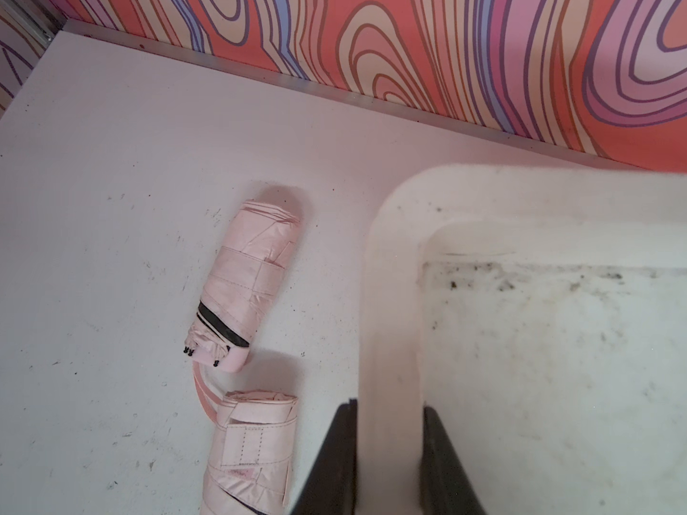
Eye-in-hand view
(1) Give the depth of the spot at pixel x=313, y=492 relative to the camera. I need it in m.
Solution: 0.066
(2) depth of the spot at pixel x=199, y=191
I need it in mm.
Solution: 392
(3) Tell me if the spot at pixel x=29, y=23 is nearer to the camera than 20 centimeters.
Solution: No
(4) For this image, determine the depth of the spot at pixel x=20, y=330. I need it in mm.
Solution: 363
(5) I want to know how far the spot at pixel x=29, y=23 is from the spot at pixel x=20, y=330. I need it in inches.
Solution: 15.2
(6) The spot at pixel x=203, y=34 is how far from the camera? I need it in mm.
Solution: 432
